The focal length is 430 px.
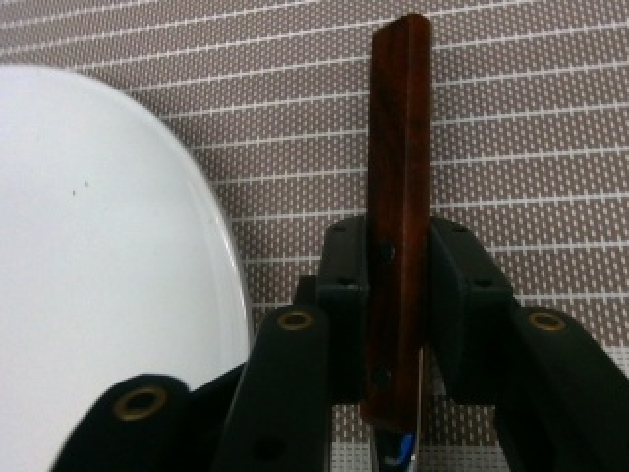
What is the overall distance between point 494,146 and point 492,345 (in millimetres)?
65

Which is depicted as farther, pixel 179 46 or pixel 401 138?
pixel 179 46

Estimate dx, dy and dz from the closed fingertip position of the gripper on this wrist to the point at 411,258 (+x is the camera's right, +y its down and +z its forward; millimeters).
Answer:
(1, -4, -25)

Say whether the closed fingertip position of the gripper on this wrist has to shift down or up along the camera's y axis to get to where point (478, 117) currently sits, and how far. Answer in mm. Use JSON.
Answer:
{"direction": "up", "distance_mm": 42}

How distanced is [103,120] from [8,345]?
0.239 ft

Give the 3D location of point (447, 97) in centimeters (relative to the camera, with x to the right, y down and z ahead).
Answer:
(3.9, -4.1, 12.2)

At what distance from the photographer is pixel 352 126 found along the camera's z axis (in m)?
0.127

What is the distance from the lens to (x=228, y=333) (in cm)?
10.3

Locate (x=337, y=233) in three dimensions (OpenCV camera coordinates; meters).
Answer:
(0.005, -0.001, 0.094)

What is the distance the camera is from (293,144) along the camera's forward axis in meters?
0.131

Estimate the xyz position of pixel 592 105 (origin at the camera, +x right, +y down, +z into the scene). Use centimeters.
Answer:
(7.6, -3.6, 11.0)

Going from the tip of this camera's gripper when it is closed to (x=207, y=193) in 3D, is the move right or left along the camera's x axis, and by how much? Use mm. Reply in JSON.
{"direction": "left", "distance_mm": 46}

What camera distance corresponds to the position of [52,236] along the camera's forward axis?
14.0 cm

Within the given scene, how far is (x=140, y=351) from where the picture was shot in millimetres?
122

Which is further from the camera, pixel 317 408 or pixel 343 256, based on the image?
pixel 343 256

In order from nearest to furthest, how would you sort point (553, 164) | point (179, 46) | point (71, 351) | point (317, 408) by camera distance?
point (317, 408) < point (553, 164) < point (71, 351) < point (179, 46)

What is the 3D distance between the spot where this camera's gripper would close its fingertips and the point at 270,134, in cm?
5.6

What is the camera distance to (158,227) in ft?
0.412

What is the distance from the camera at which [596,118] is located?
0.357 ft

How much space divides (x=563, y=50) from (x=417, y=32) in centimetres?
5.5

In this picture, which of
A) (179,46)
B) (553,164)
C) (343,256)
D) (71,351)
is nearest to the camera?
(343,256)

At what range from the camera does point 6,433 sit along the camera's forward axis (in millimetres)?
128

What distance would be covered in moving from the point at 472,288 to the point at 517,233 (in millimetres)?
48

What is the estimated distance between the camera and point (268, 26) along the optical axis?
14.5 cm

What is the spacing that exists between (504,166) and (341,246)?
56 mm

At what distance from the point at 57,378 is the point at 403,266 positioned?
0.348 ft
